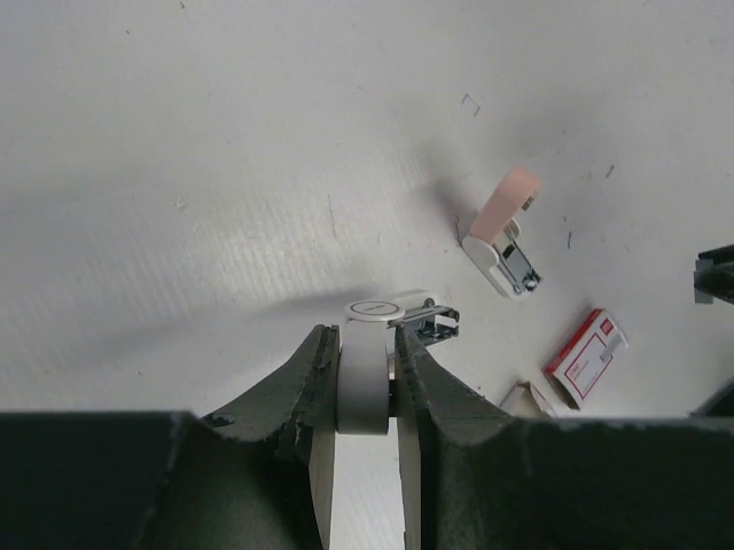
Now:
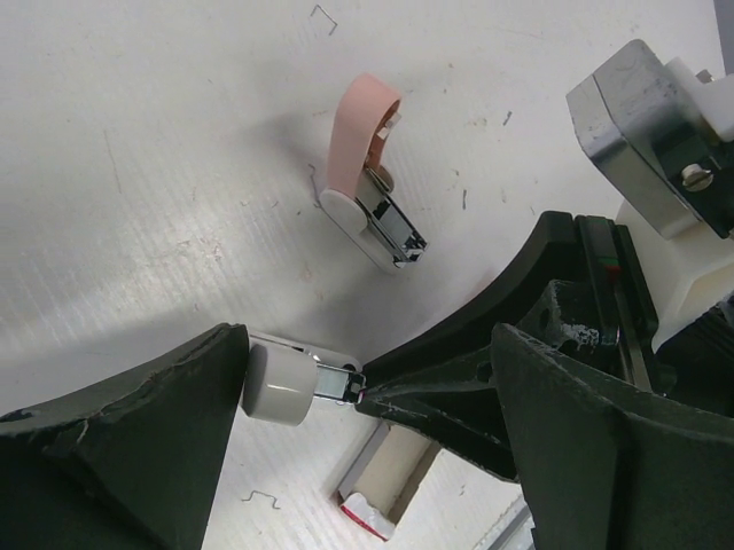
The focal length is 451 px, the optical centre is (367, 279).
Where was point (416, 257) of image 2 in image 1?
[531, 288]
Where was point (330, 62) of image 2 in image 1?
[474, 136]
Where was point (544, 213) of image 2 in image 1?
moved
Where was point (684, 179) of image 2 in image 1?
moved
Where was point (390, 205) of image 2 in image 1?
[515, 248]
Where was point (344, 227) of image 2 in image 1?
[477, 263]
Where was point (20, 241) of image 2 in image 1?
[278, 269]
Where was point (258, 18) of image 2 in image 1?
[426, 109]
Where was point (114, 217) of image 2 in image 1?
[330, 254]
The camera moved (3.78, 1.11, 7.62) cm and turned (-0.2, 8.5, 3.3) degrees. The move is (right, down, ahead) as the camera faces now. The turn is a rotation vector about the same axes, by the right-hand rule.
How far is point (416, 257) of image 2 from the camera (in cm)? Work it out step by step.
Match in image 1: (531, 288)
Lens distortion: small
Without the rotation = (531, 288) rotated by (0.2, -8.5, -3.3) degrees = (459, 279)
Parallax in x = 459 - 416 = 43 px
Pixels from centre = 459 - 367 = 92 px
Depth = (focal length * move right - pixels from centre * move ahead) / parallax = (451 * 3.78 - 92 * 7.62) / 43 = (1704.78 - 701.04) / 43 = 1003.74 / 43 = 23.3 cm
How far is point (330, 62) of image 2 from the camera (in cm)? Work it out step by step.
Match in image 1: (474, 136)
Lens distortion: small
Without the rotation = (474, 136) rotated by (0.2, -8.5, -3.3) degrees = (397, 134)
Parallax in y = 134 - 62 = 72 px
Pixels from centre = 134 - 279 = -145 px
Depth = (focal length * move down - pixels from centre * move ahead) / parallax = (451 * 1.11 - (-145) * 7.62) / 72 = (500.61 - (-1104.9)) / 72 = 1605.51 / 72 = 22.3 cm
